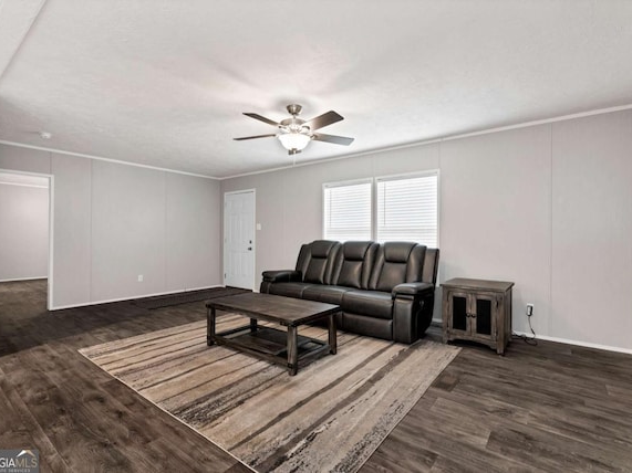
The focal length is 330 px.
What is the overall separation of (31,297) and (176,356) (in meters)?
4.96

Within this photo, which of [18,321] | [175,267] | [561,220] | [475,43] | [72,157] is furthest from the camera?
[175,267]

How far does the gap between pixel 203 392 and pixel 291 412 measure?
0.74 m

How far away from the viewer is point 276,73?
2.67 m

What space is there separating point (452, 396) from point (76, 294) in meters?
5.83

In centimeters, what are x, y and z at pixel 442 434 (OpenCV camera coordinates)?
(76, 120, 197)

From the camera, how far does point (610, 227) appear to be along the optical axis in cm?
333

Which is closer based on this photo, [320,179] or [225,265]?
[320,179]

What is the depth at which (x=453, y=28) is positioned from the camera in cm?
207

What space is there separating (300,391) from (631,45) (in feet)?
11.2

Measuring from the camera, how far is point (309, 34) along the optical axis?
7.08ft

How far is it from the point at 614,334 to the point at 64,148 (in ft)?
24.9

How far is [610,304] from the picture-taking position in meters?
3.33

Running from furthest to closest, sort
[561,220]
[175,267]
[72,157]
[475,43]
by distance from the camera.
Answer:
[175,267], [72,157], [561,220], [475,43]

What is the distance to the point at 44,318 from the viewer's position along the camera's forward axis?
4.72 m

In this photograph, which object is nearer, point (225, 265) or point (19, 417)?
point (19, 417)

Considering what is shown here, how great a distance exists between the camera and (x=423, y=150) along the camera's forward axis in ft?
15.2

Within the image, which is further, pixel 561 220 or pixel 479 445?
pixel 561 220

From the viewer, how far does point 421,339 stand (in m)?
3.75

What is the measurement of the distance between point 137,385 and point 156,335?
1.37 m

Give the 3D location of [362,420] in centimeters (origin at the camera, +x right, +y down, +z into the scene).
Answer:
(30, 119, 212)

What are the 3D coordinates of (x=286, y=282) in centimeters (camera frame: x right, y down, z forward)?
(-43, 67, 482)

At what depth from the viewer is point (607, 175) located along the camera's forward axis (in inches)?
132
